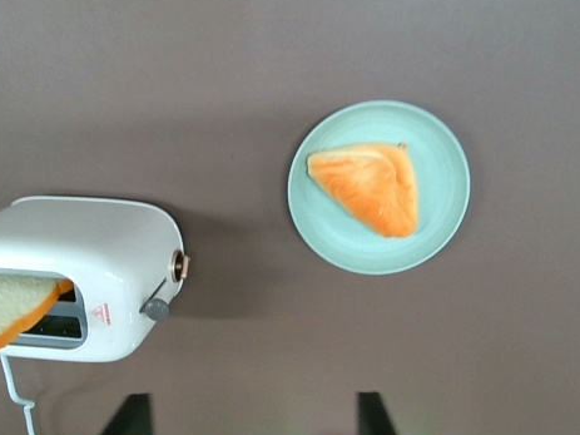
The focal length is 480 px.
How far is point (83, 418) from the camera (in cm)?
73.9
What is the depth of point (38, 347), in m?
0.498
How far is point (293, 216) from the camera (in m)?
0.558
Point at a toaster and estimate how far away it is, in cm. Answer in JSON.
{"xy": [117, 247], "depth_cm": 48.0}
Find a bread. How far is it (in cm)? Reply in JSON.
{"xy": [371, 178], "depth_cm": 51.8}
